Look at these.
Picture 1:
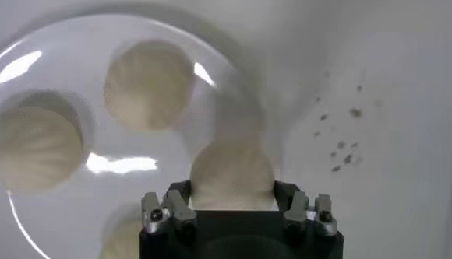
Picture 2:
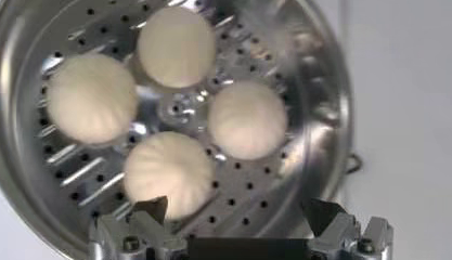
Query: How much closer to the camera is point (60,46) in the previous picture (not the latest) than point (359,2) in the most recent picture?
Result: 0.347 m
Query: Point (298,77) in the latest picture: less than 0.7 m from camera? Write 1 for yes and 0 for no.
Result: 1
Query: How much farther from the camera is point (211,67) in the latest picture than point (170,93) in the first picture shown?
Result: 0.061 m
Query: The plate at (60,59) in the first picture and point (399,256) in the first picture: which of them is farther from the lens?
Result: point (399,256) in the first picture
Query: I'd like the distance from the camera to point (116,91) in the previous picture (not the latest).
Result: approx. 0.271 m
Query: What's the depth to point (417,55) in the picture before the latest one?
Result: approx. 0.331 m
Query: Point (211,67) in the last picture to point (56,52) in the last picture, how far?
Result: approx. 0.143 m
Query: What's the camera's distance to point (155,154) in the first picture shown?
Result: approx. 0.291 m
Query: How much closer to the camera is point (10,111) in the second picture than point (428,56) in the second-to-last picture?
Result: 0.058 m
